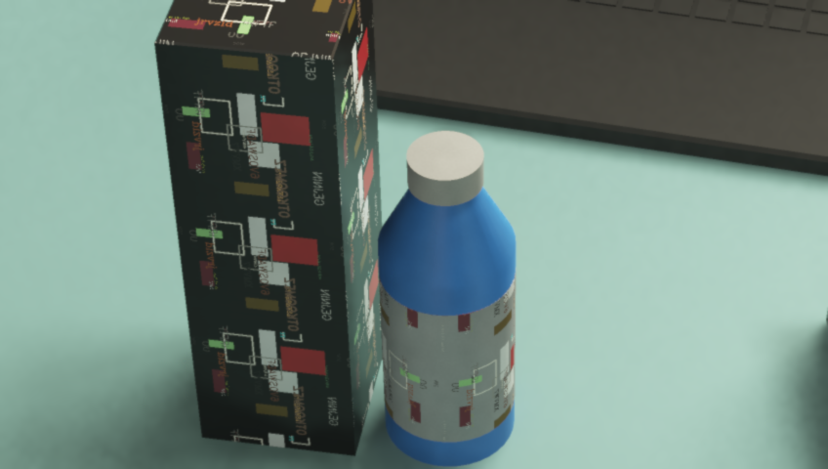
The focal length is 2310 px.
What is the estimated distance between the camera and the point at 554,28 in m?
1.179

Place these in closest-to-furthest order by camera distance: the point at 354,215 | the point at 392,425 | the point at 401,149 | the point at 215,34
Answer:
1. the point at 215,34
2. the point at 354,215
3. the point at 392,425
4. the point at 401,149

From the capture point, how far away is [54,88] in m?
1.171

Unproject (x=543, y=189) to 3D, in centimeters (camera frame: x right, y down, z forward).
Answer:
(6.2, -2.2, 110.3)

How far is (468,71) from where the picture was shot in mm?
1153

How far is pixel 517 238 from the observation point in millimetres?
1077

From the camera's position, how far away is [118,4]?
1224mm

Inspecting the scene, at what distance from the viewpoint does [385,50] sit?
116.8 centimetres

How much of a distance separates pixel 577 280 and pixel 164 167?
214mm

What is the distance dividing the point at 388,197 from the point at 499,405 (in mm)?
174

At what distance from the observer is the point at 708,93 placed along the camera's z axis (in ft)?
3.728

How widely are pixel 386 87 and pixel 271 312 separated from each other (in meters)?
0.246

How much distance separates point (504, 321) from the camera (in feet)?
3.053

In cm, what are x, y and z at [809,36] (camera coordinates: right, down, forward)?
(20.0, -10.0, 116.9)

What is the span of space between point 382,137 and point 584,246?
0.413 feet

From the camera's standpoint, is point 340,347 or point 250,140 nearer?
point 250,140

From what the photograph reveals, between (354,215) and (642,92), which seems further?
(642,92)
